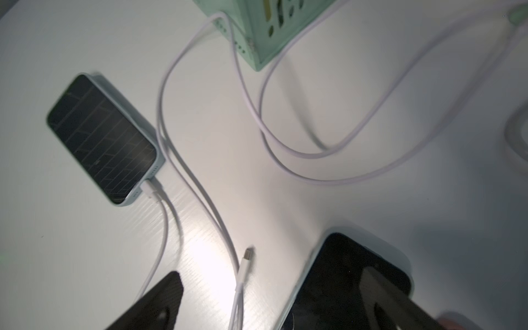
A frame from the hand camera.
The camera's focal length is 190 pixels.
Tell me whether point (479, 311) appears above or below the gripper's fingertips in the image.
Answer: below
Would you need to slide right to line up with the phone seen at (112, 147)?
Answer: no
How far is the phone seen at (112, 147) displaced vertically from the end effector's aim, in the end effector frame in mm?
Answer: up by 19
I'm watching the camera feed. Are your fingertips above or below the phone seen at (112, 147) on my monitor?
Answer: below
